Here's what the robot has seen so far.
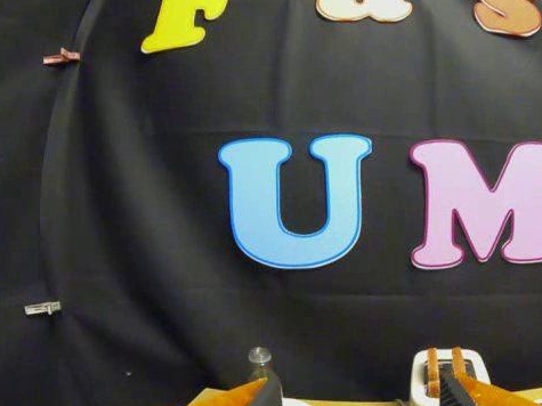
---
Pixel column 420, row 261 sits 70.0 cm from the camera.
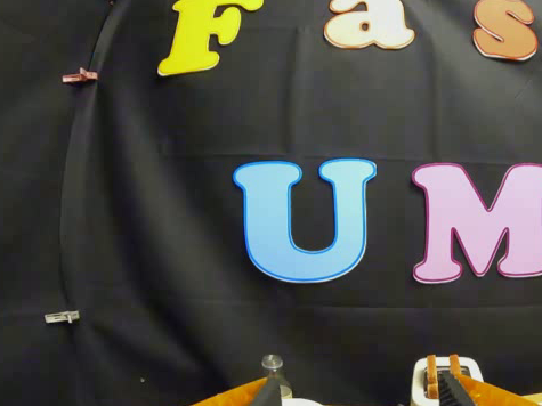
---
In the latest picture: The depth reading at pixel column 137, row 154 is 92.6 cm.
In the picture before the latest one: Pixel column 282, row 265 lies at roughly 76.1 cm from the camera.
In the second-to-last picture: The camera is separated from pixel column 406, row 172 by 72.1 cm.
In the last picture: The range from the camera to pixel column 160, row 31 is 96.2 cm.
